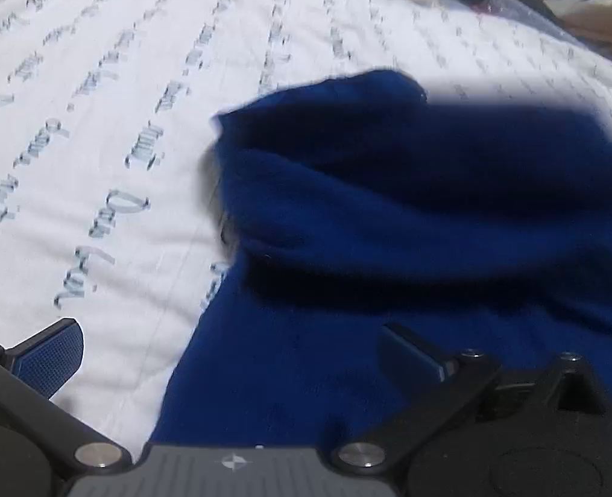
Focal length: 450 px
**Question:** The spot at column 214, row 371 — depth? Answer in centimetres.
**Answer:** 17.4cm

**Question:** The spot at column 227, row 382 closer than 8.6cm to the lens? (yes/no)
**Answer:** No

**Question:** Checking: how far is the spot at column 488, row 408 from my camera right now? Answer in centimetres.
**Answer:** 9.0cm

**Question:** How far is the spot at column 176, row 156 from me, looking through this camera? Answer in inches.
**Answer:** 10.3in

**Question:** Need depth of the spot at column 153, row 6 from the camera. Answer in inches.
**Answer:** 16.2in

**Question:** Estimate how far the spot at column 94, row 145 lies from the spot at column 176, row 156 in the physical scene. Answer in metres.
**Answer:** 0.053m

